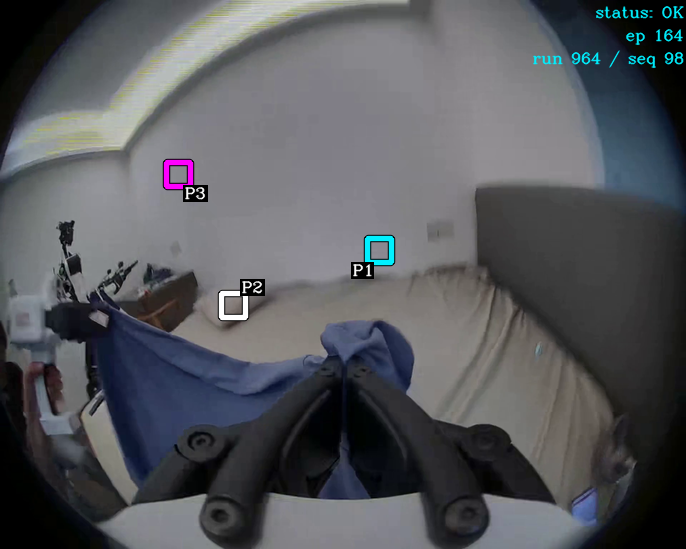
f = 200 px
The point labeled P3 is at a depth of 1.24 m.
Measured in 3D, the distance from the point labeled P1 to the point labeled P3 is 1.80 m.
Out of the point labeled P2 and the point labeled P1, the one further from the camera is the point labeled P1.
